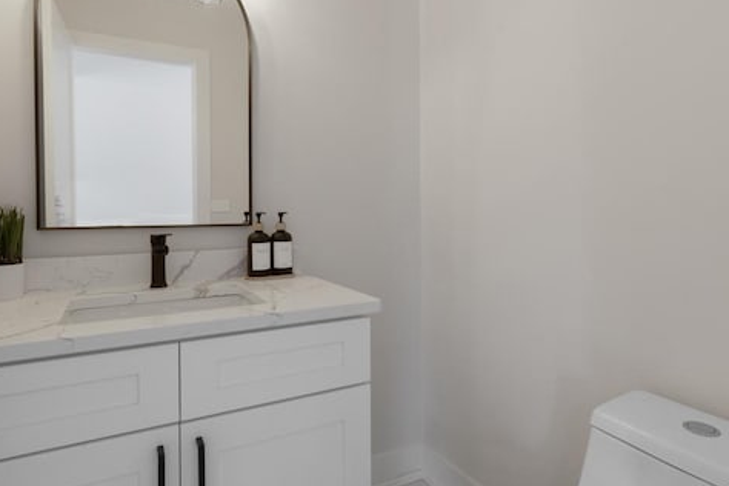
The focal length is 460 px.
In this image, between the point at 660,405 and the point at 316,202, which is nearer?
the point at 660,405

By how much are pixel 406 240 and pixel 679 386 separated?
103cm

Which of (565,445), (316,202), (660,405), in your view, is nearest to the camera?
(660,405)

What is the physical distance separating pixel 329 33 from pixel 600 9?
3.00 feet

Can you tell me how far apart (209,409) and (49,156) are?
2.87 feet

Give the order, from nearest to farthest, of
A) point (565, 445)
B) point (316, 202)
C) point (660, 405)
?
point (660, 405), point (565, 445), point (316, 202)

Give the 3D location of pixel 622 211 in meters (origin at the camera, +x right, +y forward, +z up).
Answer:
(0.67, 1.23, 0.09)

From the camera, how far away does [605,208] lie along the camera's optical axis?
50.0 inches

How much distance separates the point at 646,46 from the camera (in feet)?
3.76

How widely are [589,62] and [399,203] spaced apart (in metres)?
0.86

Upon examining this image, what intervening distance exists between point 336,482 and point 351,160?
3.60ft

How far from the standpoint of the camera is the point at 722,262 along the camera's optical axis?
1.06 meters

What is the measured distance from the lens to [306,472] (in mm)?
1165

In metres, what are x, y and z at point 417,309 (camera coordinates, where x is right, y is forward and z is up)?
(0.22, 1.98, -0.28)

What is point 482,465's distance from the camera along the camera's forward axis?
1722mm

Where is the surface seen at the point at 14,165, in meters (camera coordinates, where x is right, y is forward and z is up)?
(-1.00, 1.22, 0.22)

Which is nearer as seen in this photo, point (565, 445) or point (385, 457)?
point (565, 445)

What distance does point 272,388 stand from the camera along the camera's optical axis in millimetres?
1102

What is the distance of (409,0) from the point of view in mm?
1864

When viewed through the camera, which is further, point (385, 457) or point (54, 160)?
point (385, 457)

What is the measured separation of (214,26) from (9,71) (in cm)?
62

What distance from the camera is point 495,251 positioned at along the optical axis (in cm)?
161

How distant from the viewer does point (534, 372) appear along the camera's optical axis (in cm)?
150
